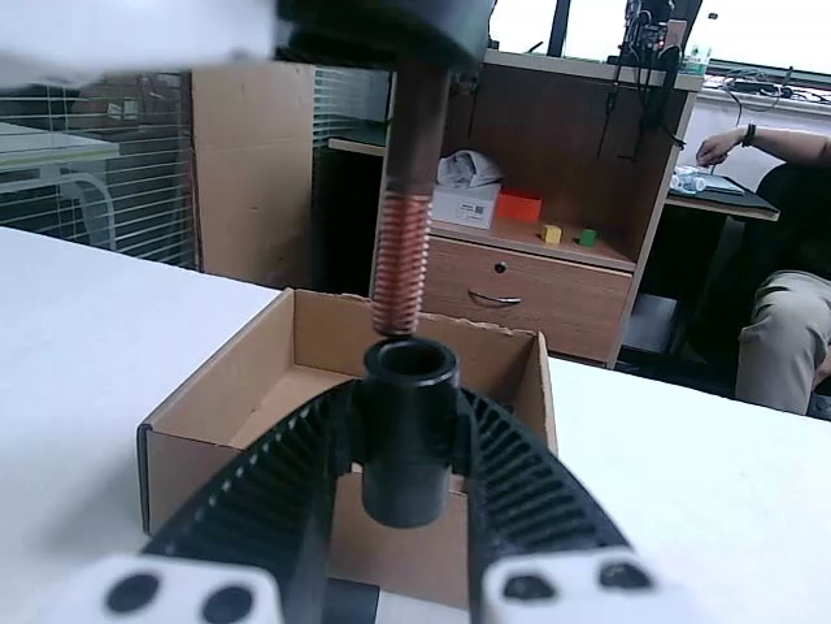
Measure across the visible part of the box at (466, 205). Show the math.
Real span ~ 6.8 cm
Opposite edges: (466, 189), (466, 225)
Apparent span = 225 - 189 = 36 px
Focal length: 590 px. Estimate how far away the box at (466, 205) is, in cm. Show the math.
Depth = focal length * real span / apparent span = 590 * 6.8 / 36 = 111.4 cm
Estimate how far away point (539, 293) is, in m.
1.035
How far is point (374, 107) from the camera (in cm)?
162.6
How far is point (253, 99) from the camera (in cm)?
104.2
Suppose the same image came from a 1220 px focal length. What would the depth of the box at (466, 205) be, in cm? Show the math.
Depth = focal length * real span / apparent span = 1220 * 6.8 / 36 = 230.4 cm
